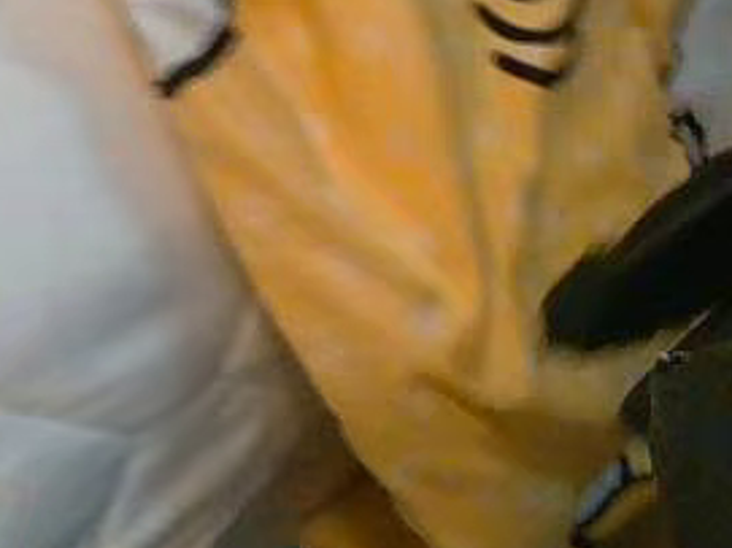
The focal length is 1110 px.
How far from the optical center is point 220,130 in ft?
1.003

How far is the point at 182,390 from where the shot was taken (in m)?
0.328

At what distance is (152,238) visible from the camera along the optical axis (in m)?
0.317

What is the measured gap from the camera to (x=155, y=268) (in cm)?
31.6

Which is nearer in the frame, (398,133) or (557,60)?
(398,133)

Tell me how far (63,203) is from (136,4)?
0.061 metres

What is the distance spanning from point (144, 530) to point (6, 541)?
2.06 inches

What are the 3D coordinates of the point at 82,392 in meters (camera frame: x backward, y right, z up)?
(-0.302, -0.079, -0.034)

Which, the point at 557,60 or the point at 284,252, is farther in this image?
the point at 557,60

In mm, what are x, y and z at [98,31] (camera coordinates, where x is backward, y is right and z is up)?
(-329, -81, 74)

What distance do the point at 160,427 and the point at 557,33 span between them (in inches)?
7.45

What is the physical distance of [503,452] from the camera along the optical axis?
0.352 metres

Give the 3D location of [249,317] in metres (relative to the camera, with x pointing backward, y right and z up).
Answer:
(-0.340, -0.036, -0.014)

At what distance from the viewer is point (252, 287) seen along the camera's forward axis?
0.338 metres

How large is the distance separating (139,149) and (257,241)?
0.149 ft

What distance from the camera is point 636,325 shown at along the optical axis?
283 millimetres

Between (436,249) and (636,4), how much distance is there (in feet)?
0.513

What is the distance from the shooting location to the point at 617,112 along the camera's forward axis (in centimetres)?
41.3

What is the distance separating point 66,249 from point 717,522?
0.238 metres

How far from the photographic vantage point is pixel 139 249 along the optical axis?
314 mm
